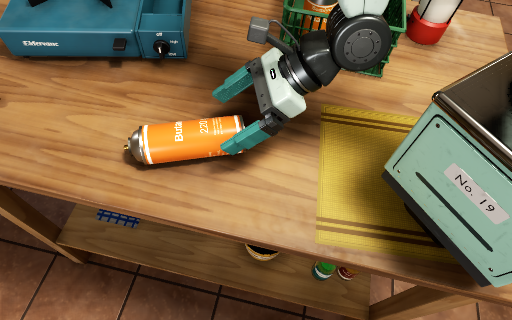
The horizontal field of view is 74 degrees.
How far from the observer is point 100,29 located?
2.055 feet

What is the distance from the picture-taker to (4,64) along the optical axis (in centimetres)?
66.7

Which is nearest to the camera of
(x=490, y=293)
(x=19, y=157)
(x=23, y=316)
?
(x=490, y=293)

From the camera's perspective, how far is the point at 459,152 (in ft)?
1.214

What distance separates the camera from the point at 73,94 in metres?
0.638

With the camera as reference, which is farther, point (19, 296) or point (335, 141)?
point (19, 296)

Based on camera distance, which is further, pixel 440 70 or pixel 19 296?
pixel 19 296

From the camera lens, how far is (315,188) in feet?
1.846

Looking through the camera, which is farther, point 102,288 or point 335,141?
point 102,288

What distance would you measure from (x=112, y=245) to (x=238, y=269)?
42.1 centimetres

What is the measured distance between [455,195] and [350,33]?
22.8 centimetres

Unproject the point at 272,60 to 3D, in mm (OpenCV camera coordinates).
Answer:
(23, -140, 475)

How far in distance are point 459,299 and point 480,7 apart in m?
2.506

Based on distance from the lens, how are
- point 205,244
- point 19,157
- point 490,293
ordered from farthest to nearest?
point 205,244 → point 19,157 → point 490,293

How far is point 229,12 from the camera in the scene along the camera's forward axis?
0.789 m

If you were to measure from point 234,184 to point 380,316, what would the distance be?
683 millimetres

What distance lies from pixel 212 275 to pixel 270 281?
186mm

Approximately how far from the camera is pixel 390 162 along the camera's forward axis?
480 millimetres

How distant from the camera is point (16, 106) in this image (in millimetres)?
616

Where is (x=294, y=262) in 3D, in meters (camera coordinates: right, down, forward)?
(0.127, 0.338, 1.115)

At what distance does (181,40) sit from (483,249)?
590mm

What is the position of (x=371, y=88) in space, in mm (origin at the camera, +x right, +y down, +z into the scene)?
(235, -145, 688)

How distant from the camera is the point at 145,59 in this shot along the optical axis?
2.281 ft
